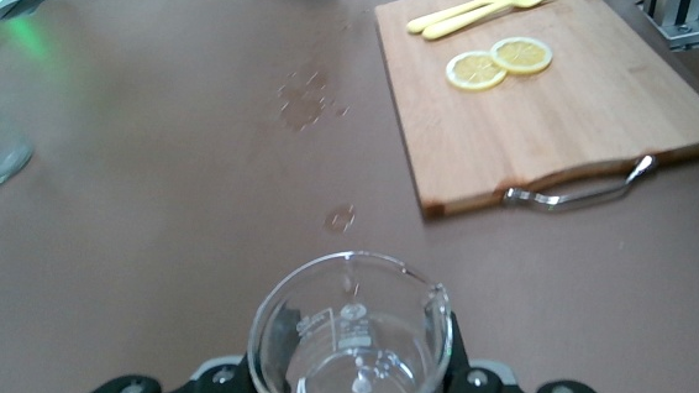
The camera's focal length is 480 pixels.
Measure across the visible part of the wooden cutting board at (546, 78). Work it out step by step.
True span ≈ 23.6 cm
Endpoints: (399, 113), (655, 53)
Apparent span = √((655 - 399)² + (113 - 53)²) = 263 px
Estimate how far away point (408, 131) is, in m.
0.414
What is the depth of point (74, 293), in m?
0.377
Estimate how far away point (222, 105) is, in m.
0.525
